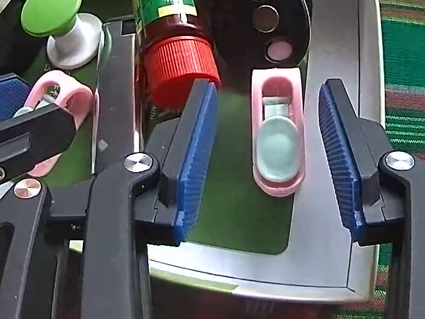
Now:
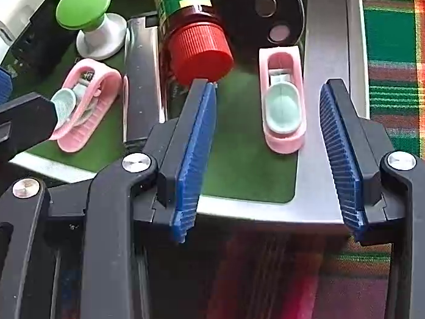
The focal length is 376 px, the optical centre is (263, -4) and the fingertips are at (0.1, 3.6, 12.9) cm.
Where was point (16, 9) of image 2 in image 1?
out of view
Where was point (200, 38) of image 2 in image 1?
[181, 57]
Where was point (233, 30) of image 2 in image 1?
[224, 43]
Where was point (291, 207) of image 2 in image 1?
[282, 259]
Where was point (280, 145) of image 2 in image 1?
[273, 190]
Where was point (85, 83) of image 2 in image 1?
[50, 100]
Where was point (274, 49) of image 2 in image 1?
[270, 72]
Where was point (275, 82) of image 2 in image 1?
[270, 116]
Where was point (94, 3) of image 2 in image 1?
[64, 5]
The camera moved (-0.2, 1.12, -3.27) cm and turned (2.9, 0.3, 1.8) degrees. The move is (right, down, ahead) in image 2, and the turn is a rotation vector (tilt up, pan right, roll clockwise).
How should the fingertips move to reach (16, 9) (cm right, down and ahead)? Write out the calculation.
Match in image 1: out of view, so can't triangulate
Estimated depth ~ 18.9 cm
Right of the camera ~ -14.7 cm
Down from the camera ~ 0.8 cm
From the fingertips = (right, down, depth) - fingertips = (-14.7, 0.8, 18.9) - (0.1, 3.6, 12.9) = (-14.8, -2.8, 6.0) cm
Would closing now pinch that exact spot? no
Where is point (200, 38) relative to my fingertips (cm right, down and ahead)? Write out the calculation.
Match in image 1: (181, 57)
Lens distortion: small
With the camera's turn undone = (181, 57) rotated by (-2.9, -0.3, -1.8) degrees = (180, 79)
Shift in y = 79 - 38 = 41 px
Pixels from centre = 79 - (-4) = 83 px
Depth = (focal length * move down - pixels from centre * move ahead) / shift = (376 * 1.12 - 83 * (-3.27)) / 41 = (421.12 - (-271.41)) / 41 = 692.53 / 41 = 16.9 cm
Right of the camera = (x - centre x) * depth / focal length = (200 - 263) * 16.9 / 376 = -2.8 cm
Down from the camera = (y - centre y) * depth / focal length = (38 - (-4)) * 16.9 / 376 = 1.9 cm
From the fingertips = (right, down, depth) - fingertips = (-2.8, 1.9, 16.9) - (0.1, 3.6, 12.9) = (-2.9, -1.7, 4.0) cm
Would closing now pinch that exact spot? no
